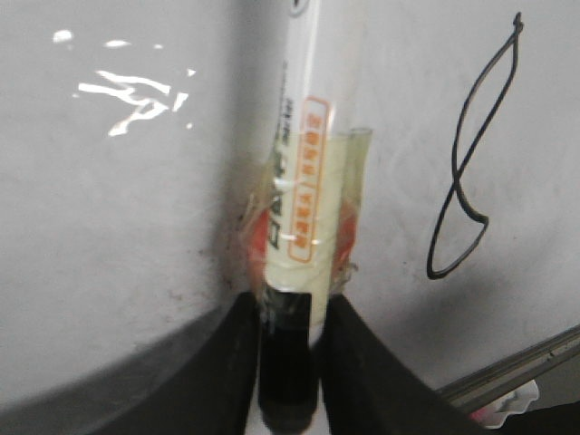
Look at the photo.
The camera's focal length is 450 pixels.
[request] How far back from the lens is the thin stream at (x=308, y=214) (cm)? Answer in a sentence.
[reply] This photo doesn't show any thin stream.
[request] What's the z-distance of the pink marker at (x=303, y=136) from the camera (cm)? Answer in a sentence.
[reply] I don't see a pink marker.
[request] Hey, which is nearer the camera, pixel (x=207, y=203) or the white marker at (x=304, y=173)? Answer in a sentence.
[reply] Out of pixel (x=207, y=203) and the white marker at (x=304, y=173), closest to the camera is the white marker at (x=304, y=173).
